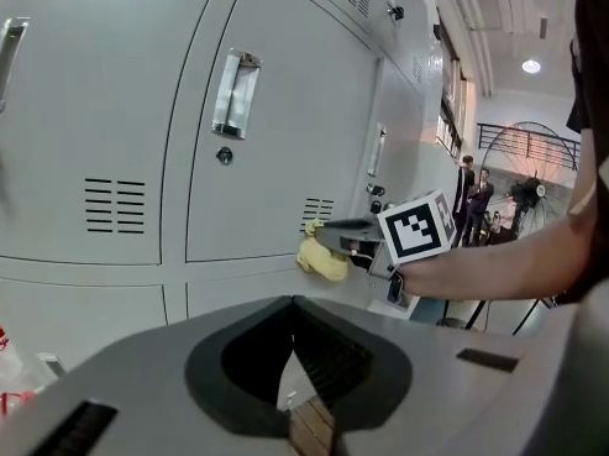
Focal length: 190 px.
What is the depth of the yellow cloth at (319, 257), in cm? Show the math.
Physical size ≈ 8.7 cm
Edge pixels: (306, 238), (336, 280)
Size in the image = √((336 - 306)² + (280 - 238)²) = 52 px
Distance = focal length × physical size / size in the image = 190 × 8.7 / 52 = 31.8 cm
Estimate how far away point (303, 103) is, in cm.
25.1
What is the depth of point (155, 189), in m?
0.181
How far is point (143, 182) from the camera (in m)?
0.172
